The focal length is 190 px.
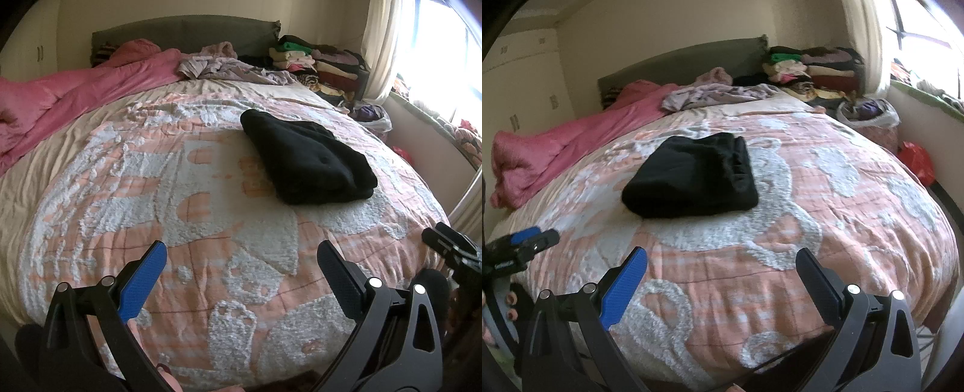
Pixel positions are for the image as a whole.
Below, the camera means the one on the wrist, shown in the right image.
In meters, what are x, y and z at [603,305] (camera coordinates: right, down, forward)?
(-0.049, 0.044, 0.056)

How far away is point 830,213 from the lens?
0.731 ft

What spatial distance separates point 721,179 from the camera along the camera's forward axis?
23.4 cm

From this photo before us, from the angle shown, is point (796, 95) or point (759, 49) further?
point (759, 49)

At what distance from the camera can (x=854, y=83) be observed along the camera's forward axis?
1.138m

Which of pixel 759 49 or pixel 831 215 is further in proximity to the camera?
pixel 759 49

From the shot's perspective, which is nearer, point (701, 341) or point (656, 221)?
point (701, 341)

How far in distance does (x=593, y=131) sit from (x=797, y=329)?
118.3 centimetres

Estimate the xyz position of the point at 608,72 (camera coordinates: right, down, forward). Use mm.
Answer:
(-1513, -1682, 1703)

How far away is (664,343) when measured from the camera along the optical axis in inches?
5.56

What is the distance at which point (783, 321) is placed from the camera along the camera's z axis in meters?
0.145

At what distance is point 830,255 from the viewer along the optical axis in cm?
17.1

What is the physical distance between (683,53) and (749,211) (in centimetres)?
218.3

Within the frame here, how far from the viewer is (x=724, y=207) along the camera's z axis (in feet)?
0.823

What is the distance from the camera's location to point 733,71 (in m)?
1.660

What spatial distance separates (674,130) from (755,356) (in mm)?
656

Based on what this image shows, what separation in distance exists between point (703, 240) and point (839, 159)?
1.007ft
